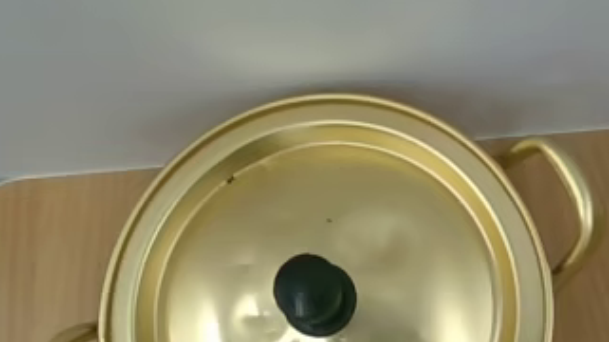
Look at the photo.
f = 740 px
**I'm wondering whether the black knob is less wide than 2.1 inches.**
yes

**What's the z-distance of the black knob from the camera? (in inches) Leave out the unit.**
10.2

